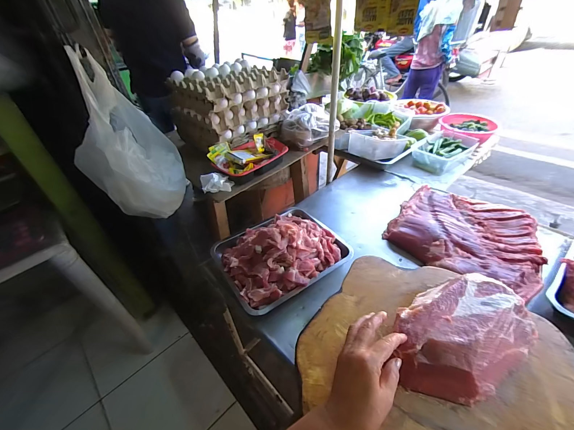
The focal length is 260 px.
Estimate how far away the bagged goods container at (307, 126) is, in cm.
89.2
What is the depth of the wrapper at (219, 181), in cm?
71.0
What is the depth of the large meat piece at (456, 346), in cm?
40.4
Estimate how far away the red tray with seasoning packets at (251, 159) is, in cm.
79.2
